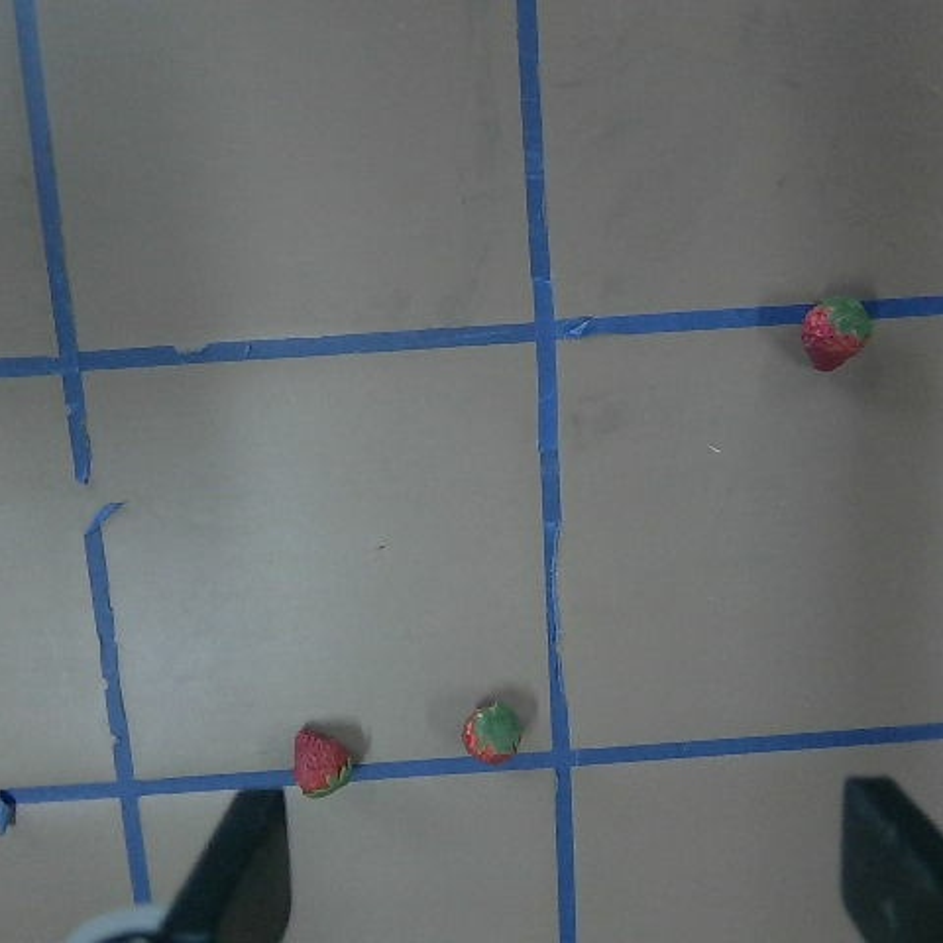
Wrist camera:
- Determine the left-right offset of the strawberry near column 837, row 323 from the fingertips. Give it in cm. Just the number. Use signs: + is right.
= +15.4
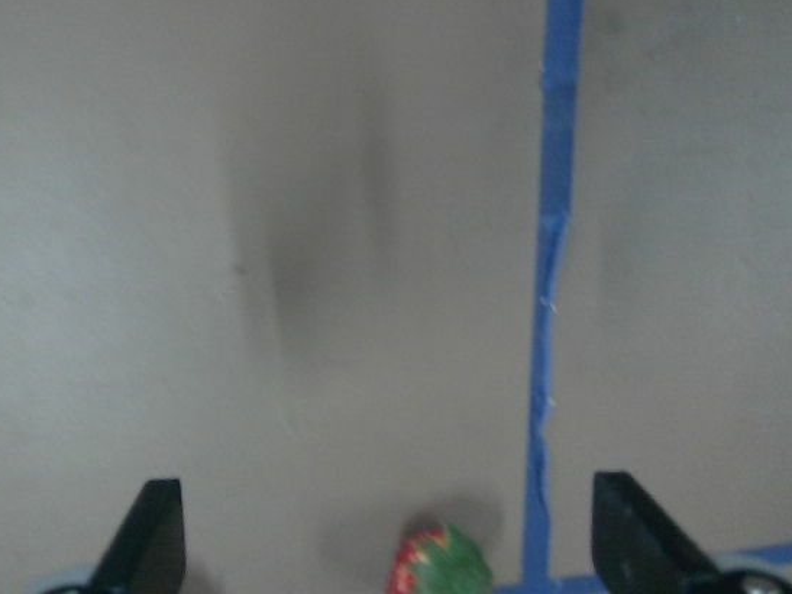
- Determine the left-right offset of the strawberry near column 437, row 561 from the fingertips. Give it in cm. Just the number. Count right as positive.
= +2.2
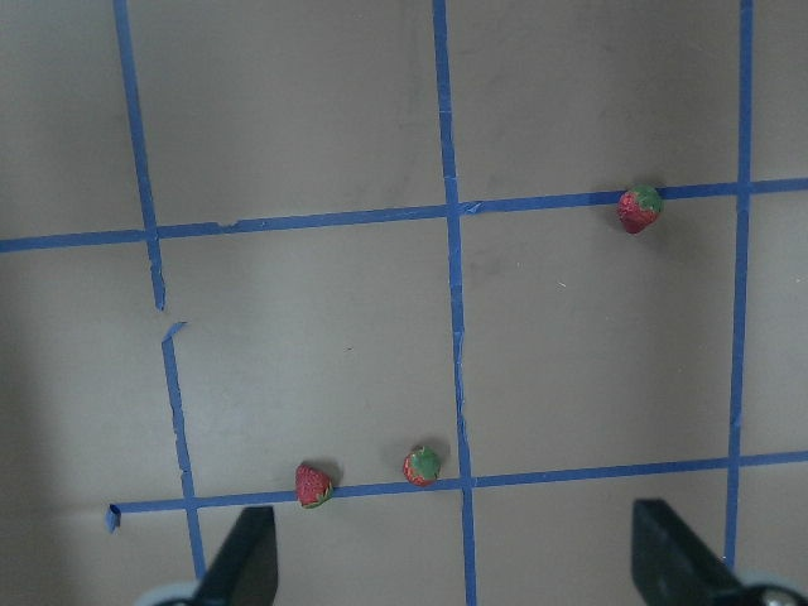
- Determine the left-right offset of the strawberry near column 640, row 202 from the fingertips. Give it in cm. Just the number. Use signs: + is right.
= +16.3
